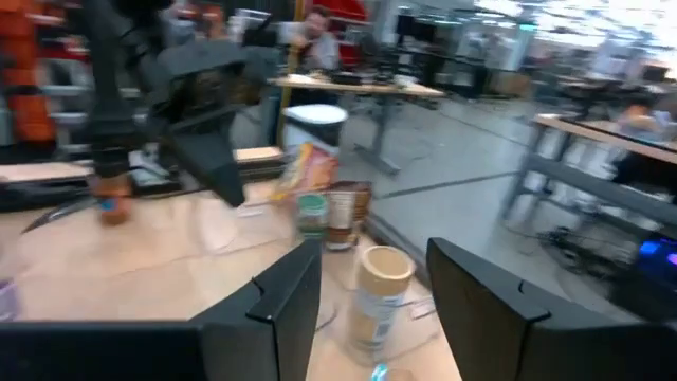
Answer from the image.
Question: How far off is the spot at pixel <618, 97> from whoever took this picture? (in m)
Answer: 2.4 metres

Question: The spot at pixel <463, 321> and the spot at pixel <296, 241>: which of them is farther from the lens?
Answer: the spot at pixel <296, 241>

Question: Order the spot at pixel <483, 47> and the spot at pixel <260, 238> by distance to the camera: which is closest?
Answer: the spot at pixel <260, 238>

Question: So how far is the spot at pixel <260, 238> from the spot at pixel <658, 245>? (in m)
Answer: 2.3 metres

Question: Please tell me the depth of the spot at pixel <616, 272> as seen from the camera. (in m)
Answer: 2.2 metres

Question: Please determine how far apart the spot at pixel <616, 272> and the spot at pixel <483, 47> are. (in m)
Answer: 4.1 metres

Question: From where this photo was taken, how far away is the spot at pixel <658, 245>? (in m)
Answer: 1.9 metres

